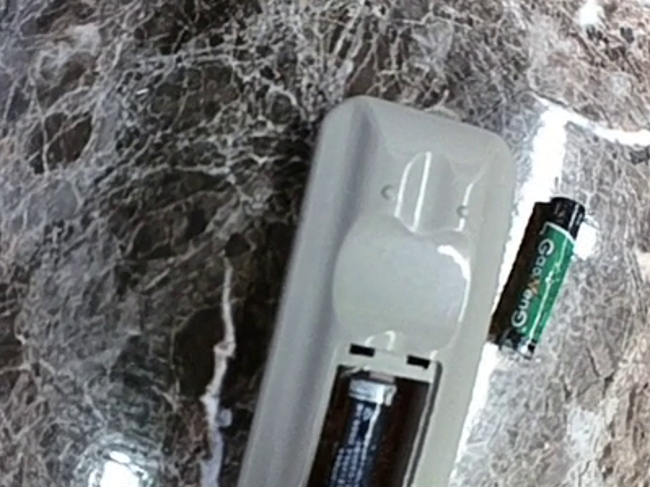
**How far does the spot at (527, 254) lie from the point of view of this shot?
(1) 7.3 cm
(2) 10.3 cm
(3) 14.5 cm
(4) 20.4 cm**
3

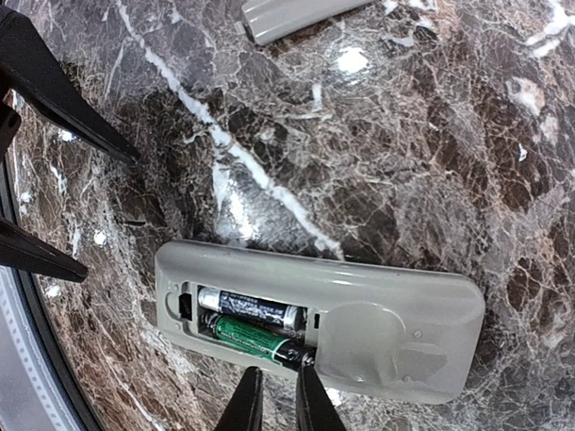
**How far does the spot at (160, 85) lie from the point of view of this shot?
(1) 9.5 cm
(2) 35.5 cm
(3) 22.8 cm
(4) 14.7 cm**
4

